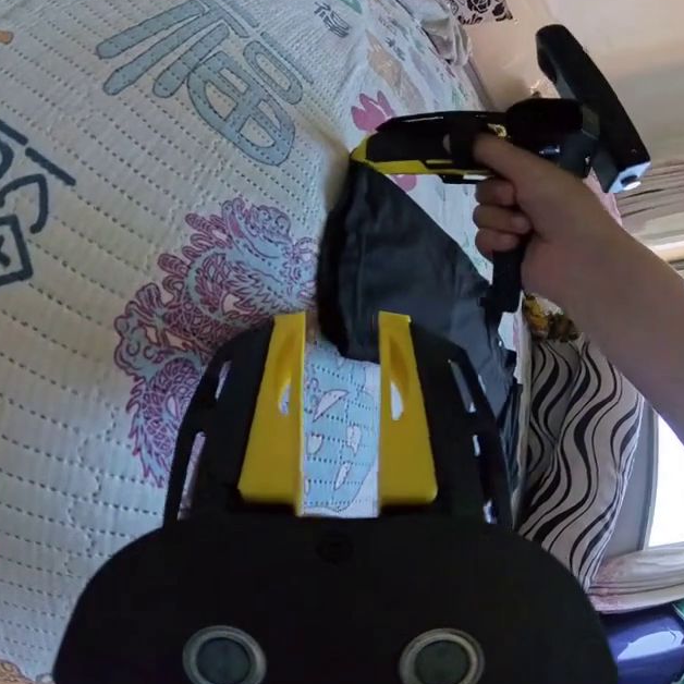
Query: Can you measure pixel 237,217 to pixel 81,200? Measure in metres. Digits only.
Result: 0.074
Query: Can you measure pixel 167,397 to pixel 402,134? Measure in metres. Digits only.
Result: 0.205
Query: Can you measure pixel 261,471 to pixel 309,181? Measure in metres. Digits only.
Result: 0.170
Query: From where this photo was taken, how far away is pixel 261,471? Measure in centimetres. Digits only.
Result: 6.8
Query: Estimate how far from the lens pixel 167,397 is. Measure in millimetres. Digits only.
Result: 108
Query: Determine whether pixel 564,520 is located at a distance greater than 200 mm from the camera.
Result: yes
